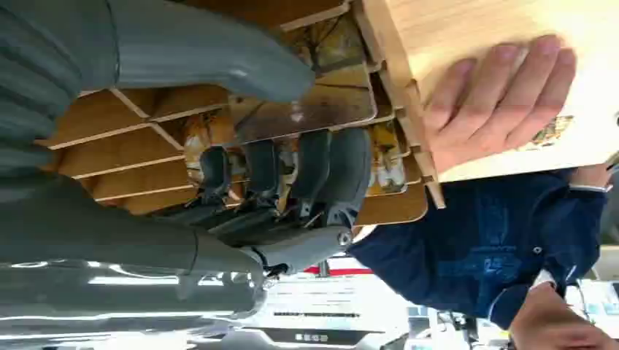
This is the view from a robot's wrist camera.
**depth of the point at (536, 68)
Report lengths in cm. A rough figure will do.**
about 23 centimetres

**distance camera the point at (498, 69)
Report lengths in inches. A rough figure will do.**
about 9 inches

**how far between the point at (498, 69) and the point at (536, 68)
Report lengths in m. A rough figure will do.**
about 0.03 metres

